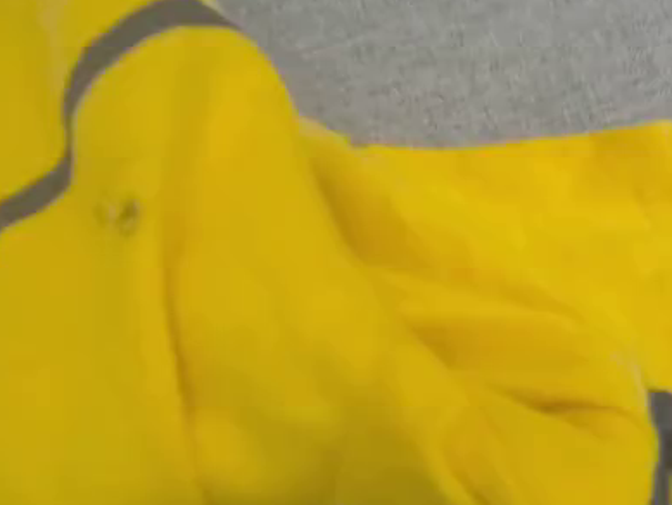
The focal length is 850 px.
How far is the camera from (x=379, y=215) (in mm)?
131

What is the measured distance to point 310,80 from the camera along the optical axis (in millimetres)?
175

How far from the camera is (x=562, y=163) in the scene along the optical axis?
0.495 ft

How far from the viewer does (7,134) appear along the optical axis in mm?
150

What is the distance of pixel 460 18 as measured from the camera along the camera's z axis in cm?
17.7

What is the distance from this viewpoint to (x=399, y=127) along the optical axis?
171mm

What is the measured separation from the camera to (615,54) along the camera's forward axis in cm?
17.1
